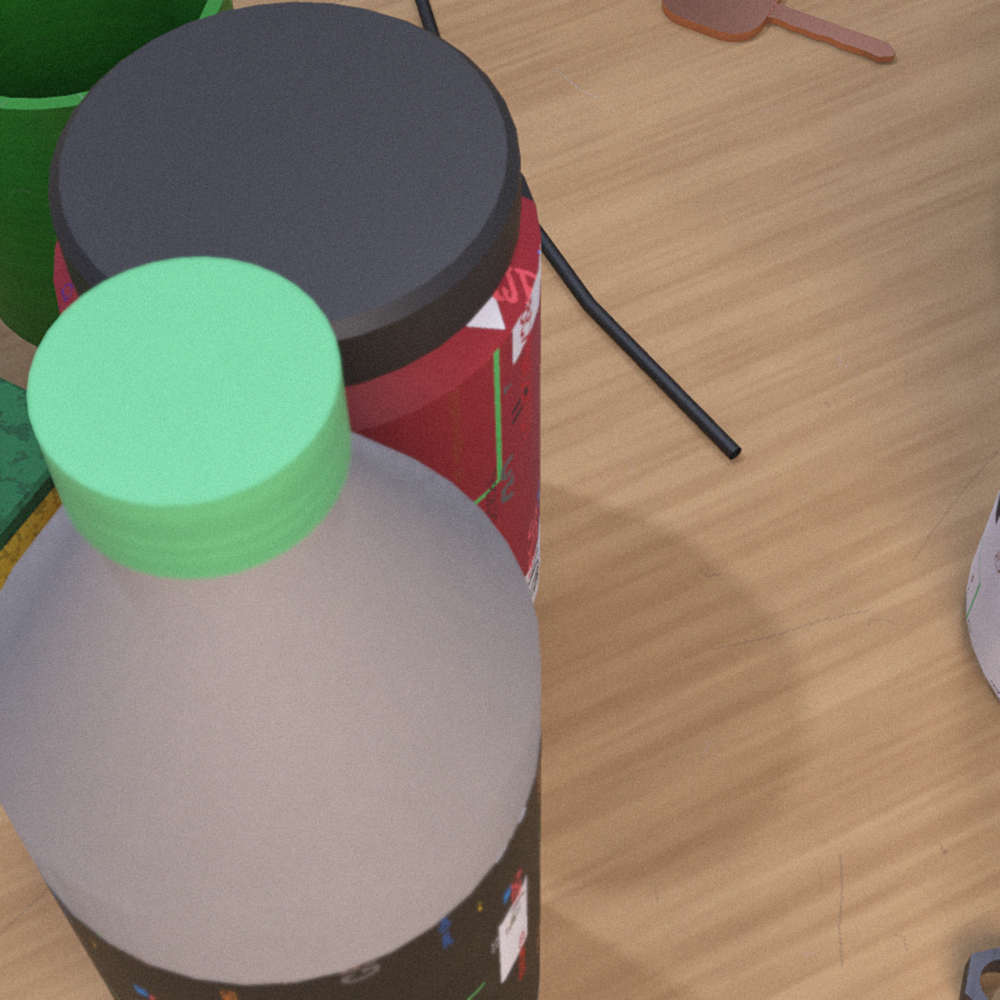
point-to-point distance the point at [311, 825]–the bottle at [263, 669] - 0.021 meters
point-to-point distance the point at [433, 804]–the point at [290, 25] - 0.142 meters
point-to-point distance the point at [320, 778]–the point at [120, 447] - 0.046 meters
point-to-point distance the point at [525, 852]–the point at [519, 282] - 0.091 meters
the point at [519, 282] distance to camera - 0.284 meters
